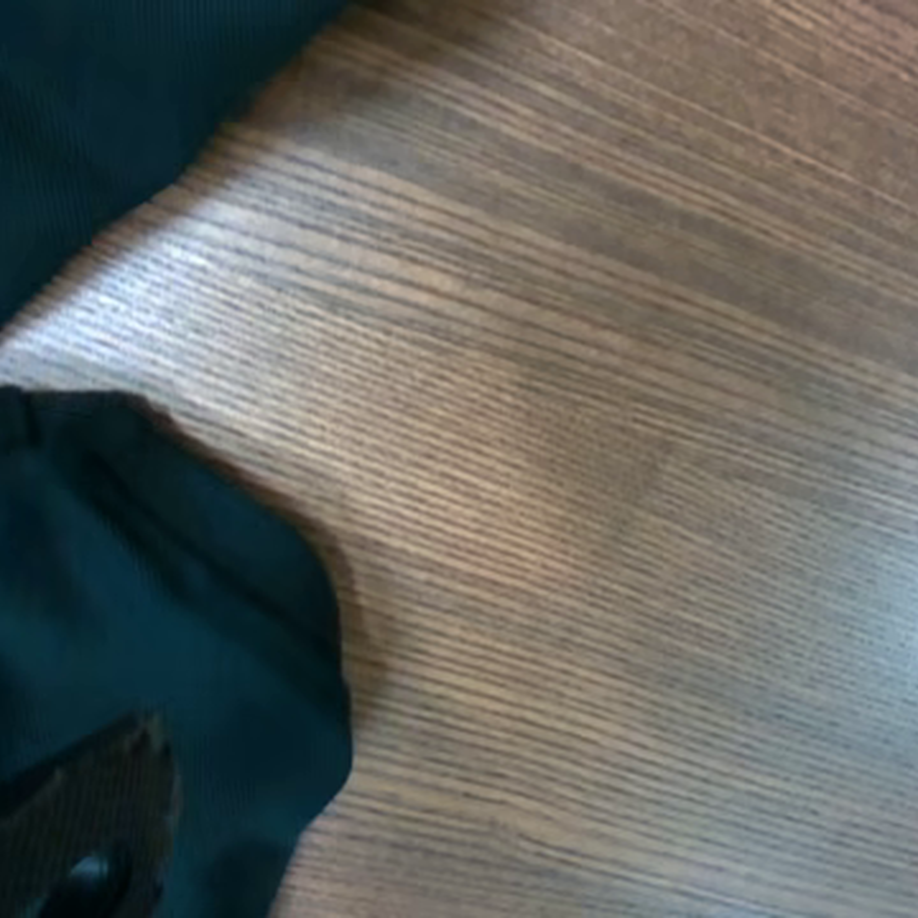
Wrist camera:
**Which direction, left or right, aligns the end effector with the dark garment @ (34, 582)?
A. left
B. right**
A

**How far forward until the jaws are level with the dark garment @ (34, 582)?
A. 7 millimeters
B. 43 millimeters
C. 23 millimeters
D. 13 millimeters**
B

